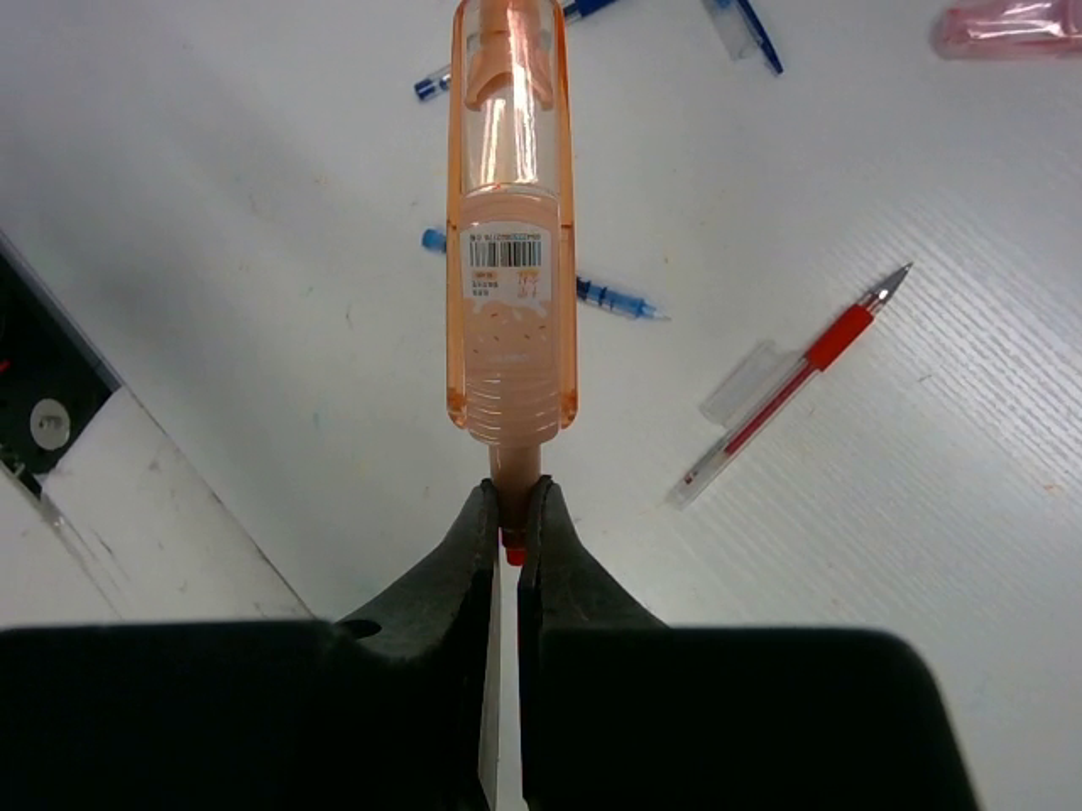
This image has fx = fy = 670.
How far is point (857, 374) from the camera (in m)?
0.271
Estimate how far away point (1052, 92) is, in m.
0.250
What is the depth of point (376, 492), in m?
0.333
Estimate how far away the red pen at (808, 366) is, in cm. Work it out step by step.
True span ~ 13.4 cm
Opposite edges: (674, 501), (911, 264)
Span in the image = sqrt((911 - 674)**2 + (501 - 264)**2) = 335 px
Distance from the camera = focal length * true span / span in the image = 670 * 13.4 / 335 = 26.8 cm
